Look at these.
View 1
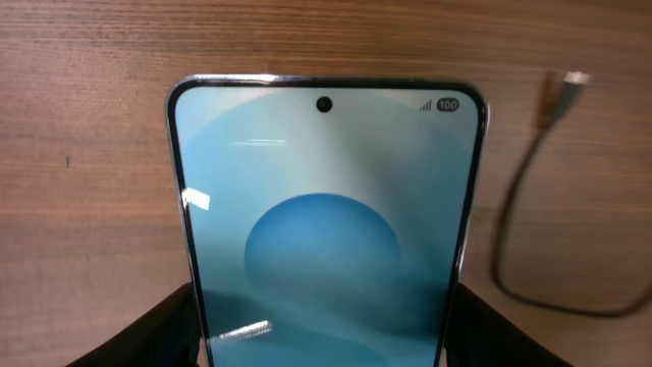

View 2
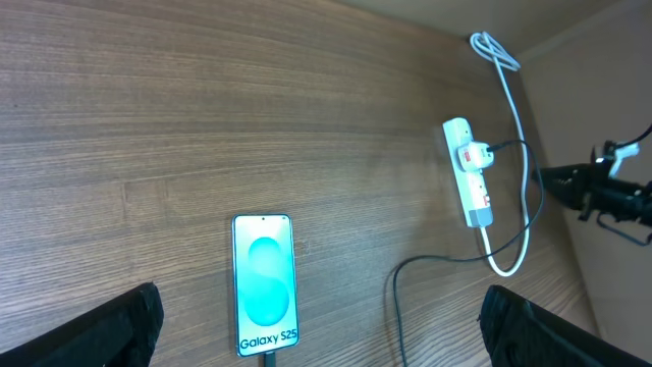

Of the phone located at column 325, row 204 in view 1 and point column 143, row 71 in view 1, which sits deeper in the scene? Point column 143, row 71 in view 1 is more distant.
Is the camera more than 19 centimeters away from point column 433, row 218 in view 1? No.
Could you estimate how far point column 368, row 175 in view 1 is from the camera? It's 7.6 centimeters away.
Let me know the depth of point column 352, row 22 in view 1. 19.4 centimeters.
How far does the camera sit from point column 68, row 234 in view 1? Roughly 19.7 centimeters.
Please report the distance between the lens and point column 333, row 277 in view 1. Roughly 8.6 centimeters.
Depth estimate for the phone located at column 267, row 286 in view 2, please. The depth is 35.9 centimeters.
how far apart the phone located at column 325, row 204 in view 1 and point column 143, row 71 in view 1 approx 15.9 centimeters
